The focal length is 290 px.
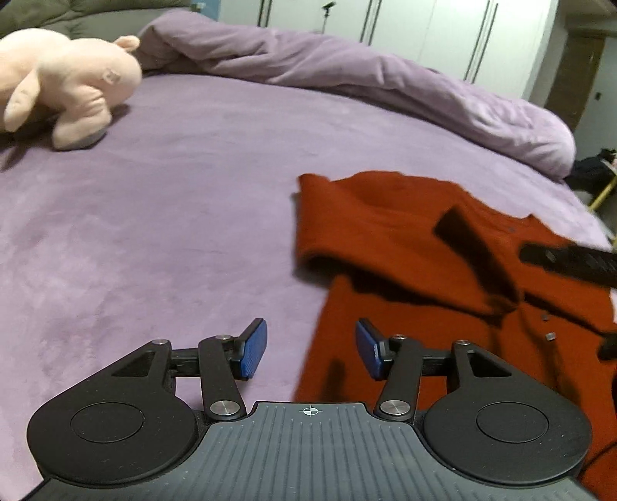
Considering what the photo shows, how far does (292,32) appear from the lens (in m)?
0.74

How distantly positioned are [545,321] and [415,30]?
216.5cm

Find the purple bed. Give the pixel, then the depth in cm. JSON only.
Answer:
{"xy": [173, 215], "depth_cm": 26.5}

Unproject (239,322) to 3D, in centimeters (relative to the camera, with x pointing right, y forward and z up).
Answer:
(-4.8, 19.7, -4.7)

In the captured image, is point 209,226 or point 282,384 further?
point 209,226

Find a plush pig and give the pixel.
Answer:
[65,80]

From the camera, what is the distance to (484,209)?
14.89 inches

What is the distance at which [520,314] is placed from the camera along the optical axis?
0.23 metres

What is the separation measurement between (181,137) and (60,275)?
294 millimetres

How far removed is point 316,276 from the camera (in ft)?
0.79

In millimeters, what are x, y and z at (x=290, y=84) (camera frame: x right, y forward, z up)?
(-48, 741, 503)

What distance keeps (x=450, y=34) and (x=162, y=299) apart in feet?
7.29

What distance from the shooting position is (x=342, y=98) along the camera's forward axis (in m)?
0.71

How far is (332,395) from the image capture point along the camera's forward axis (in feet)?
0.52

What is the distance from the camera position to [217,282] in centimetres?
21.8

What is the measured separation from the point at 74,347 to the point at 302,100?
67.3cm

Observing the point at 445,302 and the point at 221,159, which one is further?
the point at 221,159

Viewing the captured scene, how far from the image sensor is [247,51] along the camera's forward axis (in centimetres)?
71.5

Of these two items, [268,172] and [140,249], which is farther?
[268,172]
